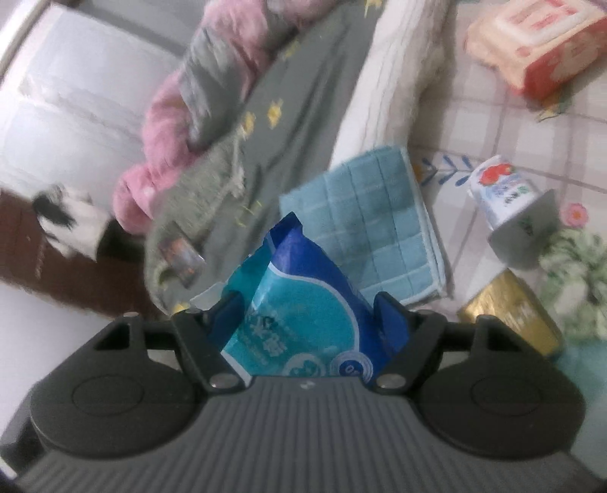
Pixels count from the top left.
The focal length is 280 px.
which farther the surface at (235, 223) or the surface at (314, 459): the surface at (235, 223)
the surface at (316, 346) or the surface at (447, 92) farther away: the surface at (447, 92)
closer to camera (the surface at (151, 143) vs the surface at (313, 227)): the surface at (313, 227)
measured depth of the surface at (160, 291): 24.8in
